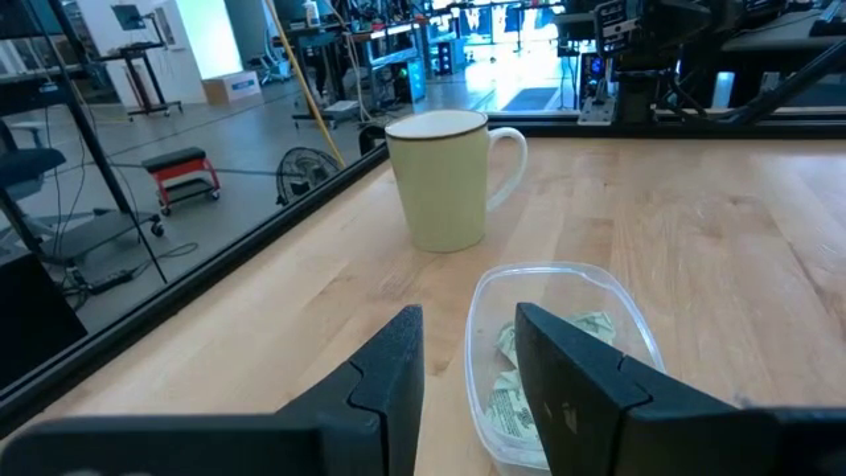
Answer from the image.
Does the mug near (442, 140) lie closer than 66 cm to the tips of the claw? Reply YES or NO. YES
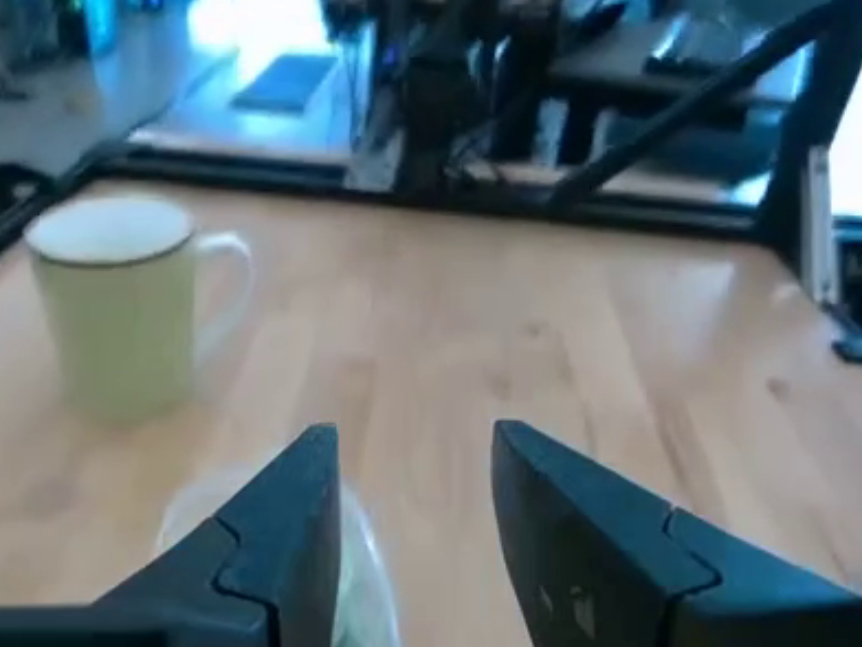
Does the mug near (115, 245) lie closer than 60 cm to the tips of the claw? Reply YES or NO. YES
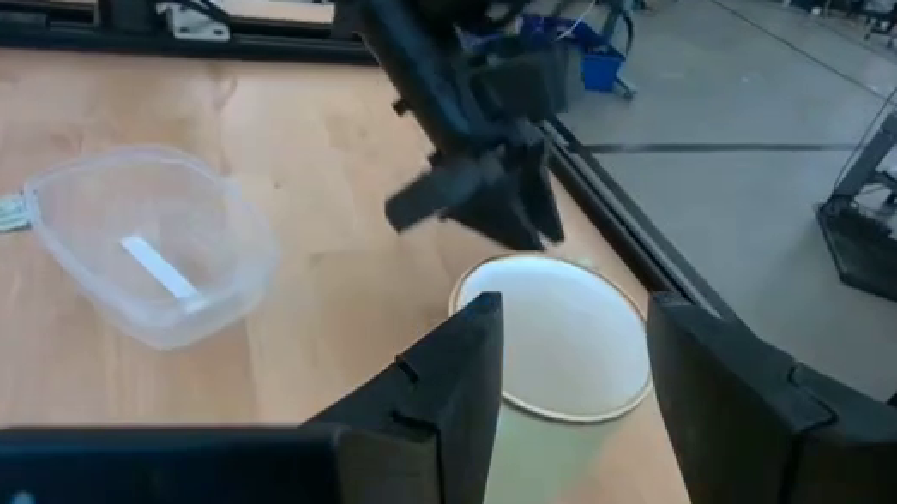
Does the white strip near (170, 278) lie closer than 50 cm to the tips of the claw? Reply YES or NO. YES
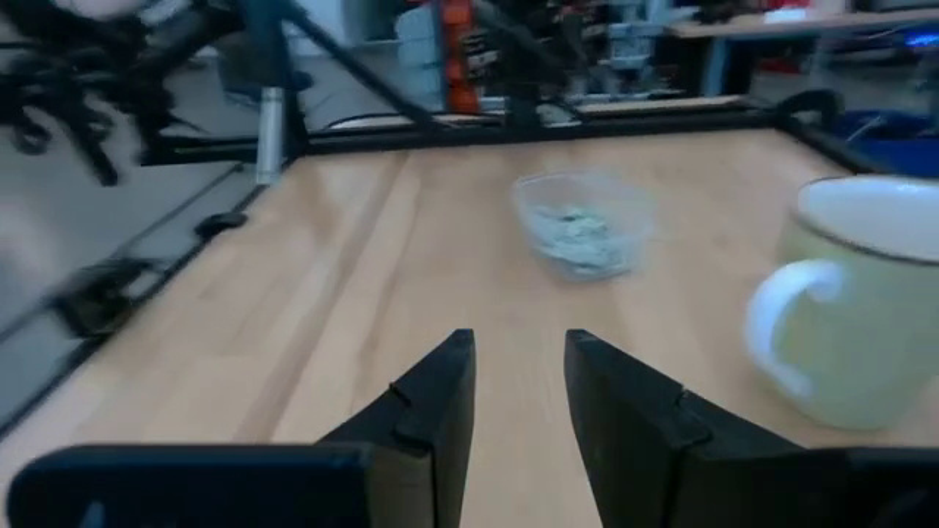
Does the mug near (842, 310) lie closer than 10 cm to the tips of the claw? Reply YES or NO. NO
